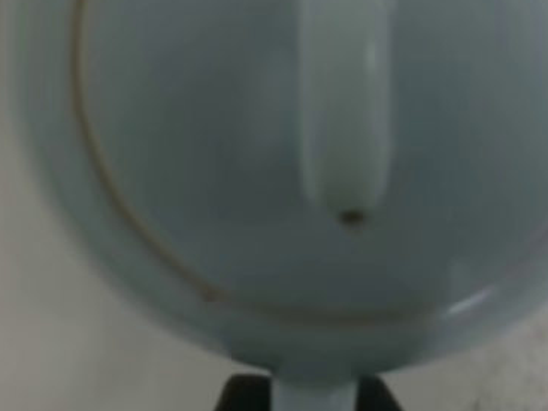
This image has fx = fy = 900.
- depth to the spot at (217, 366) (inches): 6.7
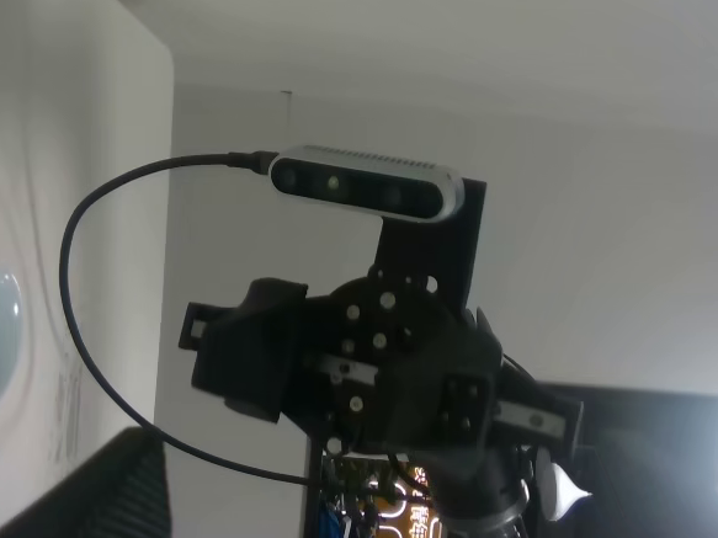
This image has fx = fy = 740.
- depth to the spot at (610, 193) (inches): 47.6
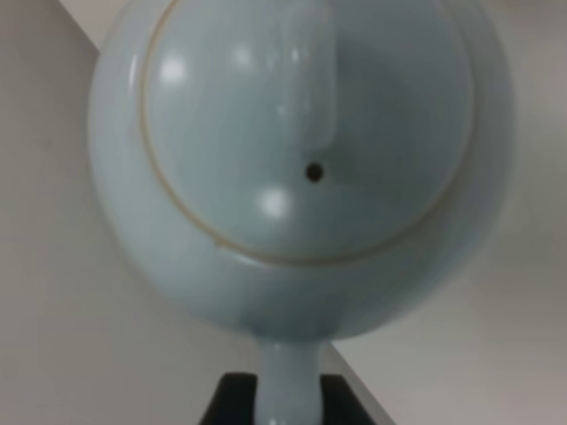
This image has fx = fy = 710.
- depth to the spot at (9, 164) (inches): 12.3
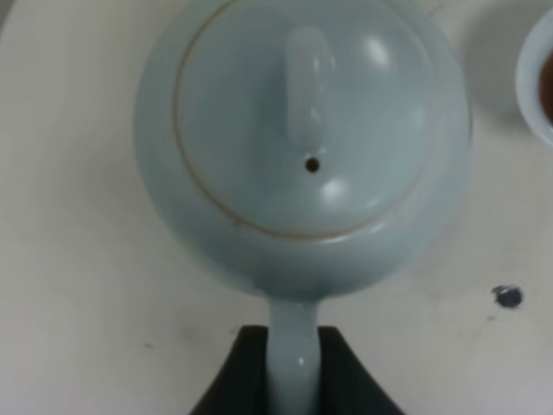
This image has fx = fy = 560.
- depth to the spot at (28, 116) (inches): 11.4
